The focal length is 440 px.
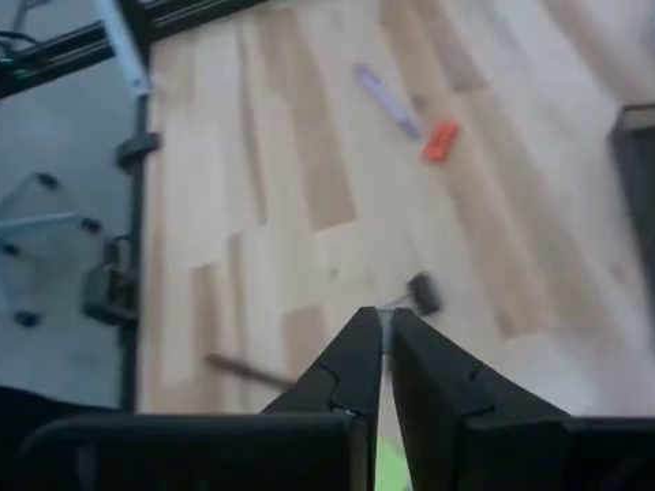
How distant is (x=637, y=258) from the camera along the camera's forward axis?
1.113 ft

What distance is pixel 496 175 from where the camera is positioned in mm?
408

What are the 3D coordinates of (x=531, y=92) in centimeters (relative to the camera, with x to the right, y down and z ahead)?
(20.8, -15.6, 44.2)

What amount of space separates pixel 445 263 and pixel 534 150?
0.143m

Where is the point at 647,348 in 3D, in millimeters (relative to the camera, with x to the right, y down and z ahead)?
(232, 75, 309)

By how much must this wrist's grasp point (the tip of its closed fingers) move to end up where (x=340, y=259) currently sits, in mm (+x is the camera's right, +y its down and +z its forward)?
(-2, -6, 302)

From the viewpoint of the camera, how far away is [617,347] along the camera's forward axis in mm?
315

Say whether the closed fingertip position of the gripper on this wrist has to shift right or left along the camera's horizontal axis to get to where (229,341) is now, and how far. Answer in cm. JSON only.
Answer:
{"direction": "left", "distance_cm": 10.2}

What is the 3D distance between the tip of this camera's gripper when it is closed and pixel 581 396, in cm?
27.5

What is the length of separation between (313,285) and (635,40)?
16.16 inches

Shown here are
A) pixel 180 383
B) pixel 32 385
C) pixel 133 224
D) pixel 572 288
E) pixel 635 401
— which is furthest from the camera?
pixel 32 385

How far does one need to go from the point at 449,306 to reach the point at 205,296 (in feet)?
0.755

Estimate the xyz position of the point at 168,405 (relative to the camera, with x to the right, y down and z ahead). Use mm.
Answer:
(-139, 141, 391)

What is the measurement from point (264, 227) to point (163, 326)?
0.137m

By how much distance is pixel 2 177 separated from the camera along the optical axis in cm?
202.4

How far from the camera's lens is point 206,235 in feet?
1.533

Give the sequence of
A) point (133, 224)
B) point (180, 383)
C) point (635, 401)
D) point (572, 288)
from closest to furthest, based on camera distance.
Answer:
point (635, 401), point (572, 288), point (180, 383), point (133, 224)

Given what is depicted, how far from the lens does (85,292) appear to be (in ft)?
1.323

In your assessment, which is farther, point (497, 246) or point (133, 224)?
point (133, 224)

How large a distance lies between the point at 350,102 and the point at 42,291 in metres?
1.604

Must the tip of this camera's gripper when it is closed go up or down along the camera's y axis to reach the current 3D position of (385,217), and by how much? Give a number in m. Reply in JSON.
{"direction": "up", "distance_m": 0.045}

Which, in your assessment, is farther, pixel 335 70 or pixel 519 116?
pixel 335 70

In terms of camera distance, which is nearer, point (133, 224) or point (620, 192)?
point (620, 192)

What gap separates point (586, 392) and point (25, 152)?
95.97 inches

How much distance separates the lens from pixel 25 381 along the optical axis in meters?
1.483

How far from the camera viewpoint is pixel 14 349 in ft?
5.114

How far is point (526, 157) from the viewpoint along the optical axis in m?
0.408
